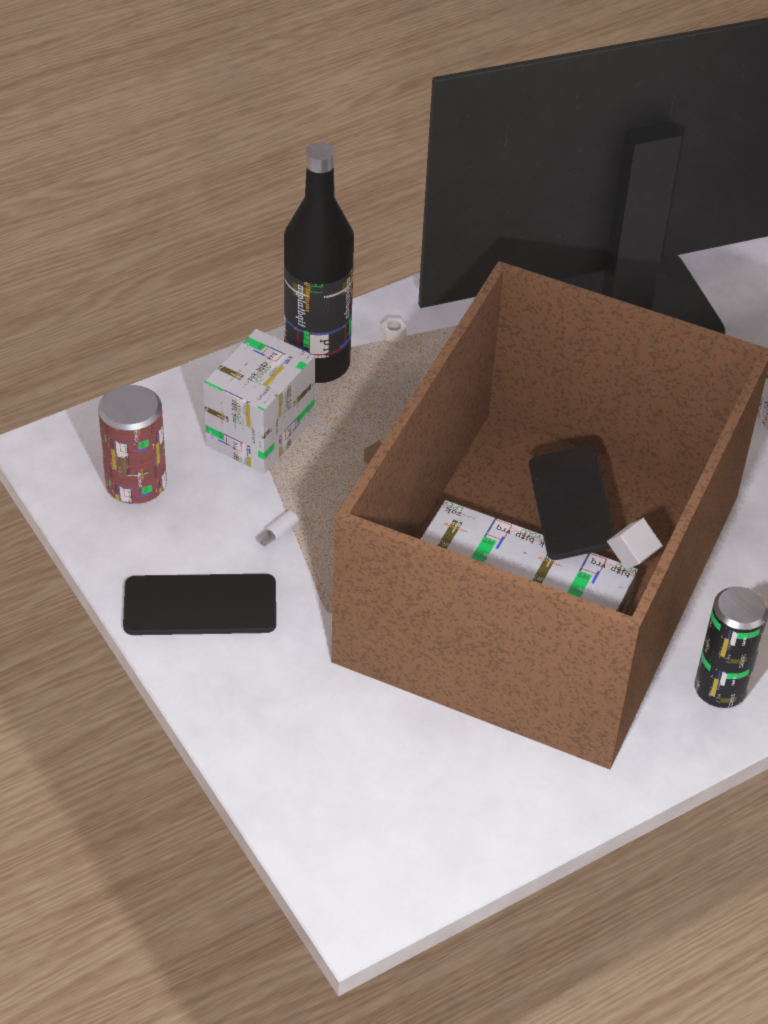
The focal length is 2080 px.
Prompt: What distance is there between the spot at (592, 443) and the plug seen at (278, 528)? (Unit: cm) Format: JSON
Response: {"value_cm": 37}

Prompt: At what distance from the camera does the phone seen at (571, 502) appear? (Unit: cm) Format: JSON
Response: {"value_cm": 212}

Prompt: I'd like the distance from the camera to the spot at (347, 206). (Unit: cm) Format: JSON
Response: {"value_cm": 353}

Prompt: From the phone seen at (571, 502), how far is the bottle seen at (319, 271)? (Unit: cm) Format: JSON
Response: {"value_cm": 38}

Prompt: Along the viewing direction, how far away is the plug seen at (278, 528)? (Unit: cm) Format: JSON
Response: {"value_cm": 219}

